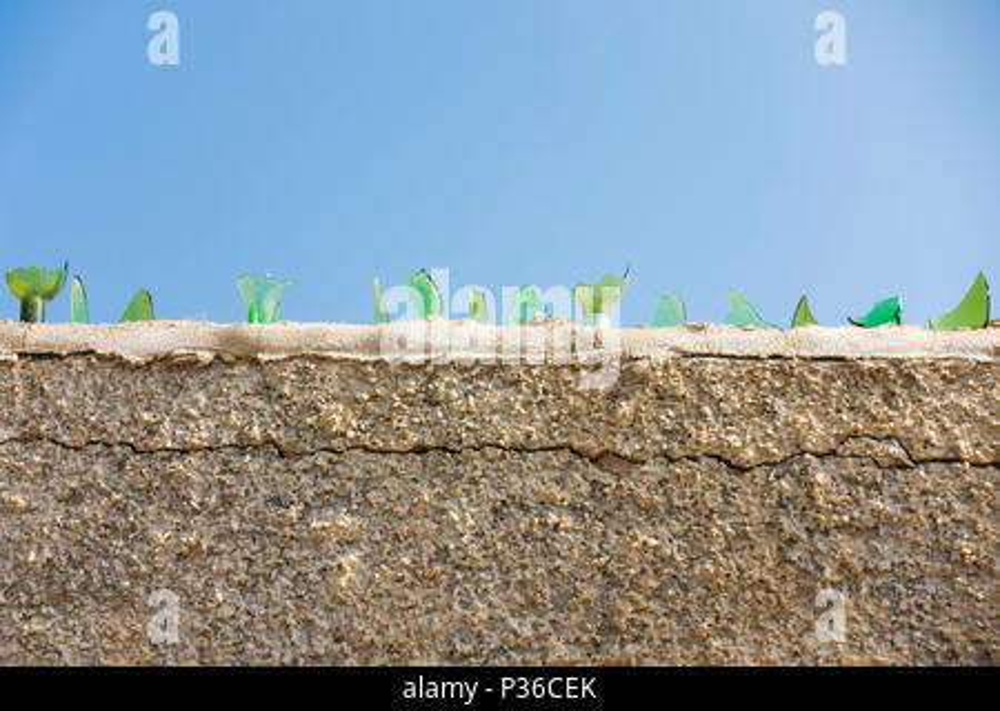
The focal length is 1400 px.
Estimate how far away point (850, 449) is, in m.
1.419
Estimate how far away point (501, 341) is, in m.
1.437
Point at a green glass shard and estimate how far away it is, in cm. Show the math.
Position in the image: (967, 309)
Edges: (934, 329), (987, 289)
Size in the image = sqrt((987 - 934)^2 + (329 - 289)^2) = 66 px
Actual size: about 7.2 cm
Depth = focal length * actual size / size in the image = 1400 * 7.2 / 66 = 152.7 cm
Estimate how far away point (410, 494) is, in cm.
140.3
